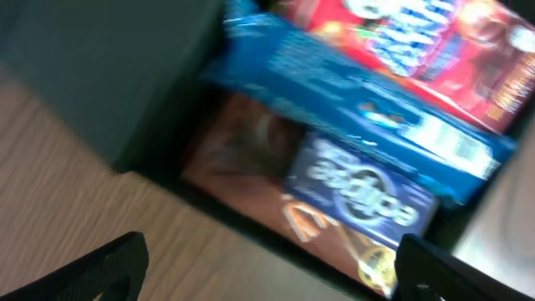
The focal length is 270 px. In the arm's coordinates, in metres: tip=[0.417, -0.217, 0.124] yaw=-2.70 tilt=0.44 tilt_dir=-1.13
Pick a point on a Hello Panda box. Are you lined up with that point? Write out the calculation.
Hello Panda box: at (450, 46)
Where the gripper would land: (267, 206)
Offset right in the picture ≈ 0.098 m
Offset up in the picture ≈ 0.091 m
Picture right, in the arm's axes = (cos(yaw), sin(yaw)) = (cos(-2.70), sin(-2.70)) = (-0.904, -0.427)
Picture up, in the arm's axes = (-sin(yaw), cos(yaw)) = (0.427, -0.904)
Move = offset right × picture right + offset up × picture up = 0.098 × (-0.904, -0.427) + 0.091 × (0.427, -0.904) = (-0.050, -0.124) m
New position = tip + move = (0.417, -0.217) + (-0.050, -0.124) = (0.367, -0.341) m
Length of the move = √((-0.050)² + (-0.124)²) = 0.134 m
Lined up (within 0.02 m)? 0.134 ≥ 0.02, so no
